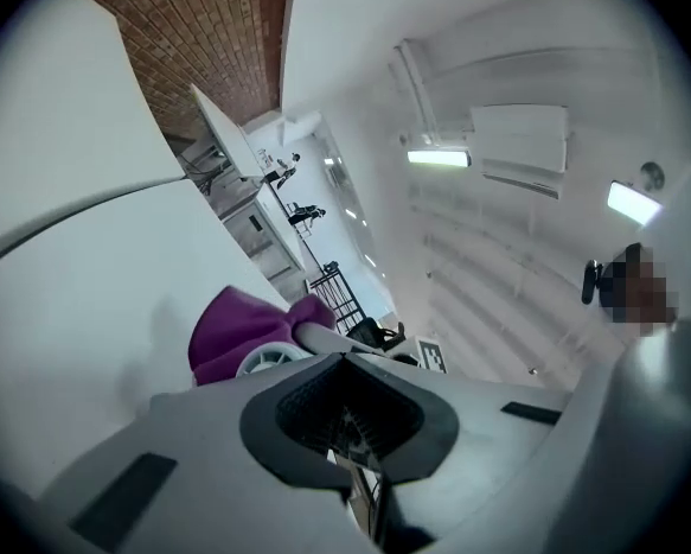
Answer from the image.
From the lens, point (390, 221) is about 4.14 m away.
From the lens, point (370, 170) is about 3.33 m away.
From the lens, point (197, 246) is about 0.29 m away.
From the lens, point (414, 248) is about 4.77 m away.
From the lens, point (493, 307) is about 3.31 m away.
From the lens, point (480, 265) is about 3.13 m away.
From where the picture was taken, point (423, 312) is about 6.15 m away.
